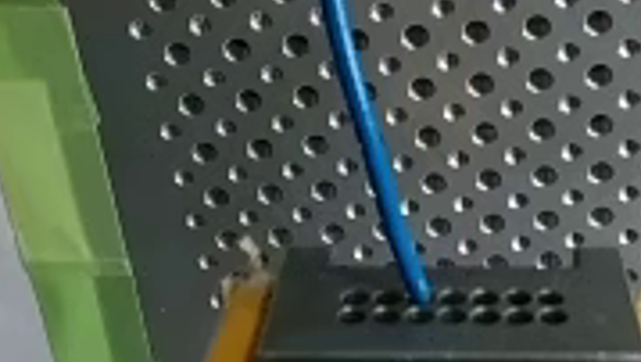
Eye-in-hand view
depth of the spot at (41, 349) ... 46.0 centimetres.
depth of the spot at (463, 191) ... 38.8 centimetres.
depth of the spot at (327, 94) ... 37.0 centimetres.
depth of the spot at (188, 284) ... 42.8 centimetres.
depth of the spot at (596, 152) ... 37.1 centimetres.
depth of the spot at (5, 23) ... 36.8 centimetres.
